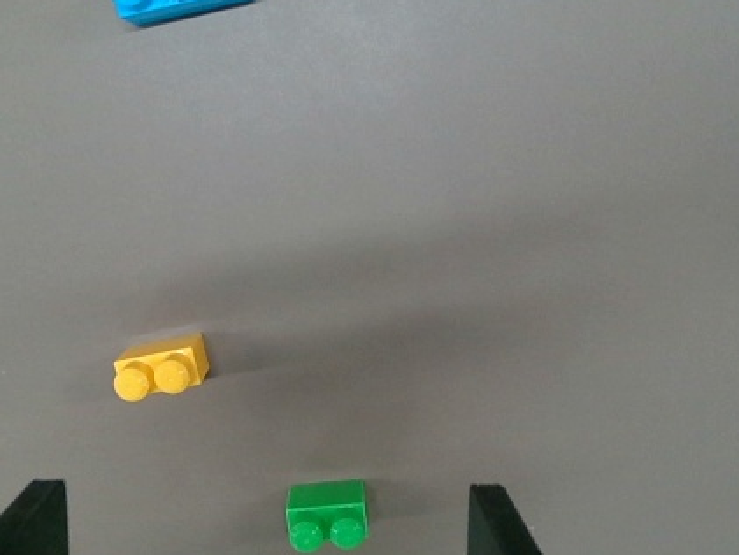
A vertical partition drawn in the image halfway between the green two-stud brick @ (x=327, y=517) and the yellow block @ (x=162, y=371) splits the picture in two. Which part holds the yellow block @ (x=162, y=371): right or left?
left
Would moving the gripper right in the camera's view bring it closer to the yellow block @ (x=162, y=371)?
no
